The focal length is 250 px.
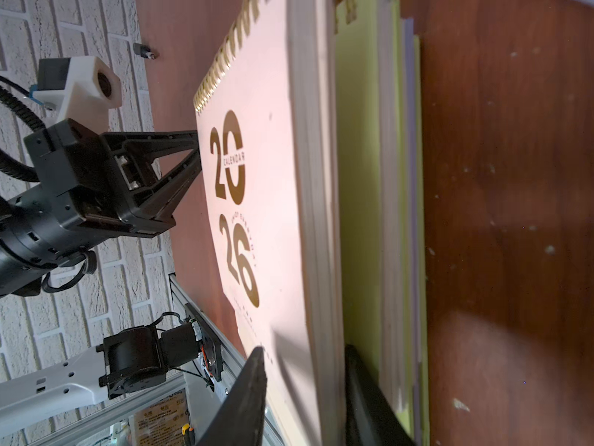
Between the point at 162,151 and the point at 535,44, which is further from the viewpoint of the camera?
the point at 162,151

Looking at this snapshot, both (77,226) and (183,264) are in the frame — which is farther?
(183,264)

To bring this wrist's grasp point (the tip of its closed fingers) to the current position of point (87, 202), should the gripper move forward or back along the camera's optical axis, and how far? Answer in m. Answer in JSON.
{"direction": "forward", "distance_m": 0.081}

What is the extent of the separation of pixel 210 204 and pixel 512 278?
177 millimetres

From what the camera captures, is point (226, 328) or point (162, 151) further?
point (226, 328)

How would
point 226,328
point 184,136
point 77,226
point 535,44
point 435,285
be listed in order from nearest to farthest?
point 535,44 < point 435,285 < point 77,226 < point 184,136 < point 226,328

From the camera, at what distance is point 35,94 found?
0.208 m

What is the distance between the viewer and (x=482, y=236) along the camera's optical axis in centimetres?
8.9

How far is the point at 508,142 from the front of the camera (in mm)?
79

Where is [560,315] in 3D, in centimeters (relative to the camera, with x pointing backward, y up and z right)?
(-7.5, -2.7, 8.3)

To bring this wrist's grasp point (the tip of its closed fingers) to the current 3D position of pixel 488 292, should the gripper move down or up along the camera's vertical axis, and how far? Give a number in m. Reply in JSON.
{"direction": "up", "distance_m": 0.025}

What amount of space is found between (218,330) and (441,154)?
392 mm

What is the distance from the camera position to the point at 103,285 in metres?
0.663

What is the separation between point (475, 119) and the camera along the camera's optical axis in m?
0.086

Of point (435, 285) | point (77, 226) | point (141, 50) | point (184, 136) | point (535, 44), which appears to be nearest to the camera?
point (535, 44)

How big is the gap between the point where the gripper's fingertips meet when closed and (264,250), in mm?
44

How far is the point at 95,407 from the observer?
663 mm

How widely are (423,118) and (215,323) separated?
0.403 m

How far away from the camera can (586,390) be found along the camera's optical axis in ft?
0.240

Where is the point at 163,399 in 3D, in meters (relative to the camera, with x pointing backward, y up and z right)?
(-0.749, -0.477, -0.387)

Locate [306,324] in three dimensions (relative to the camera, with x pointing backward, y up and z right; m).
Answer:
(-0.066, -0.025, 0.002)

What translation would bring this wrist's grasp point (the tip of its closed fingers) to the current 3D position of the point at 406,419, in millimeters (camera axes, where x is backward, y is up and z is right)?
(-2, -23, 39)

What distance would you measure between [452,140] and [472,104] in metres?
0.012

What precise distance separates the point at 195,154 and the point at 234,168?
0.384 ft

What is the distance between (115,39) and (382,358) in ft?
2.910

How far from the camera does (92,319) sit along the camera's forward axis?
0.655m

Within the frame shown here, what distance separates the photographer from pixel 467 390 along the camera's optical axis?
102 mm
